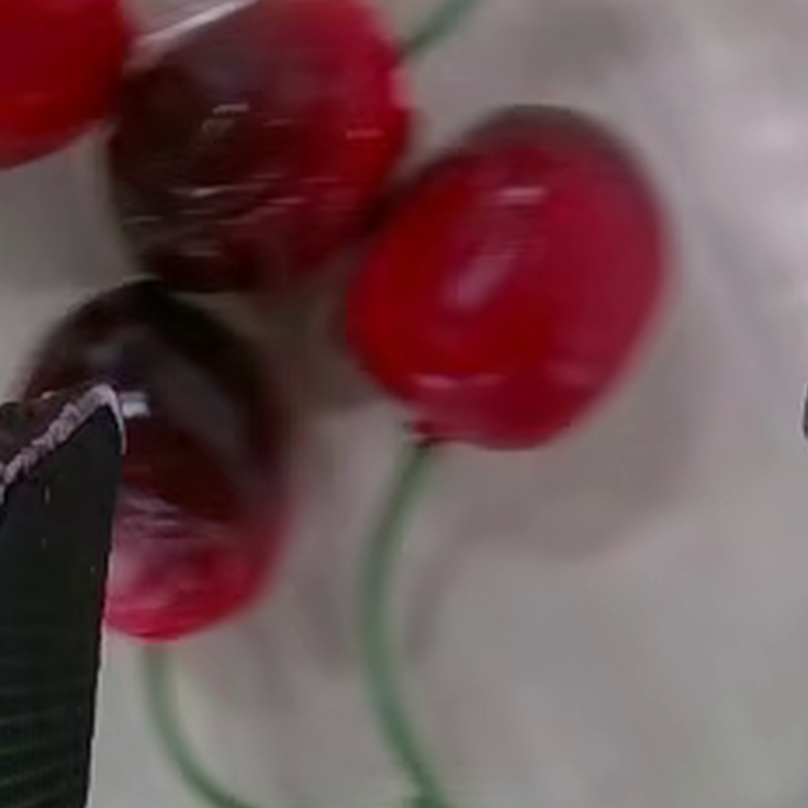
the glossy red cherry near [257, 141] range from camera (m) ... 0.119
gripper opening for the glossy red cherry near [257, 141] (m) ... 0.028
